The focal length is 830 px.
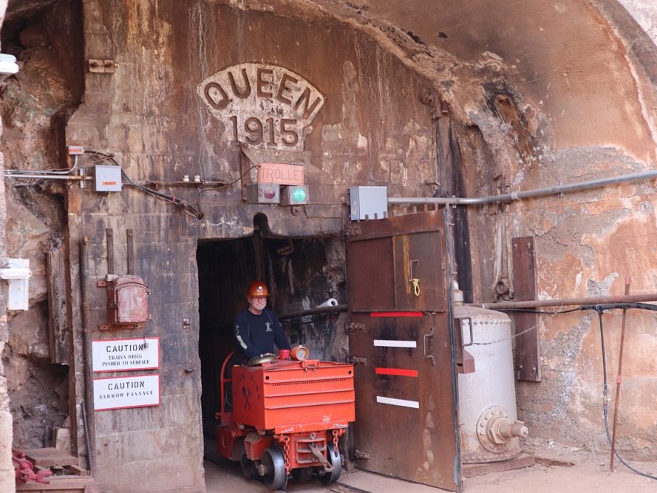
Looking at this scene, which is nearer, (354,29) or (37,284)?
(37,284)

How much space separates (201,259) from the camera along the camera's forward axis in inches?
483

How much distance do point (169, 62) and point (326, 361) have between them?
3184mm

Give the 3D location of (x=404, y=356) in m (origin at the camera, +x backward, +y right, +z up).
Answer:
(-7.64, 0.70, -1.01)

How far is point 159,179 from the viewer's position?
7.36 metres

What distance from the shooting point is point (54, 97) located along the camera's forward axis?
7.28 metres

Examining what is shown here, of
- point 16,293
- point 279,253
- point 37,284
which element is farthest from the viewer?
point 279,253

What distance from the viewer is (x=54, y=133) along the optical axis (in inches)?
284

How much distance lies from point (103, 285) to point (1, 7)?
8.72ft

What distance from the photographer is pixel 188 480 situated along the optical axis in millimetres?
7213

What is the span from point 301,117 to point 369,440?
10.4 feet

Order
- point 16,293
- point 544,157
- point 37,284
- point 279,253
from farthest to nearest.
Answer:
point 279,253
point 544,157
point 37,284
point 16,293

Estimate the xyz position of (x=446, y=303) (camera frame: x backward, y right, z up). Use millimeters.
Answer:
(-7182, 1013, -491)

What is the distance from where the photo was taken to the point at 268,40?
26.1 feet

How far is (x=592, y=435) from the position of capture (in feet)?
25.5

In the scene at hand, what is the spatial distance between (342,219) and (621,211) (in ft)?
8.59

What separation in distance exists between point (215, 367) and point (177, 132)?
468 cm

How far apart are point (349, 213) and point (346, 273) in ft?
1.95

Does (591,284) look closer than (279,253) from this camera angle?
Yes

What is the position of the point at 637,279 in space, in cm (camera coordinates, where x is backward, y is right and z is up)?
(-742, 276, -29)

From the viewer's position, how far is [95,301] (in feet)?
23.0

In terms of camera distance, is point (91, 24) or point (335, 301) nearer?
point (91, 24)

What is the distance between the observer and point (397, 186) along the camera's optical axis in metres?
8.56
